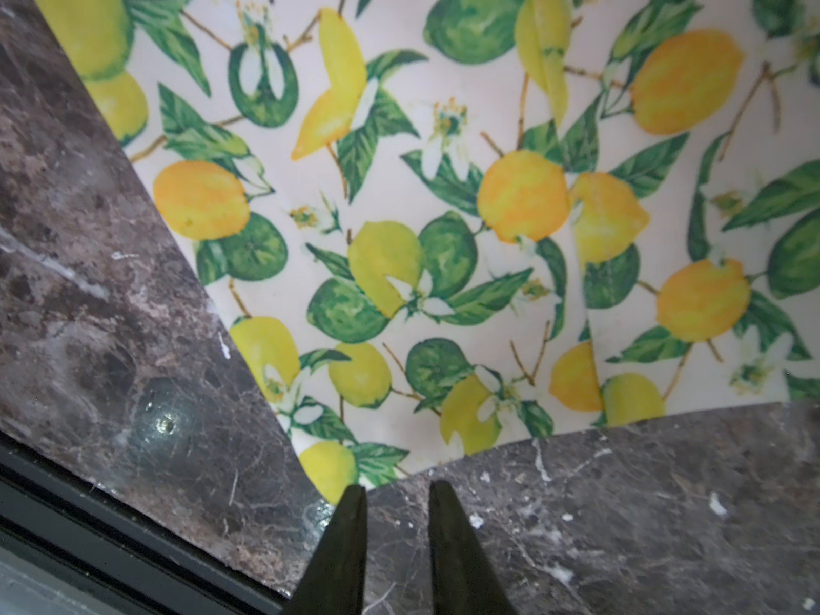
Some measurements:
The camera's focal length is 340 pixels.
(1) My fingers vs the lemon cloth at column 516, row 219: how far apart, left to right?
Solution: 0.032 m right or so.
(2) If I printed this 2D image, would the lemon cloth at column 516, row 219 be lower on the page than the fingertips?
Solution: No.
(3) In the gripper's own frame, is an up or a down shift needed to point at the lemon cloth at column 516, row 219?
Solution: Shift up.
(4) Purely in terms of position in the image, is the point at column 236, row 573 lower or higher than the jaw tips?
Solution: In the image, the point at column 236, row 573 appears lower than the jaw tips.
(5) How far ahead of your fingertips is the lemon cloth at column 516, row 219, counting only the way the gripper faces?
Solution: 0.033 m more.
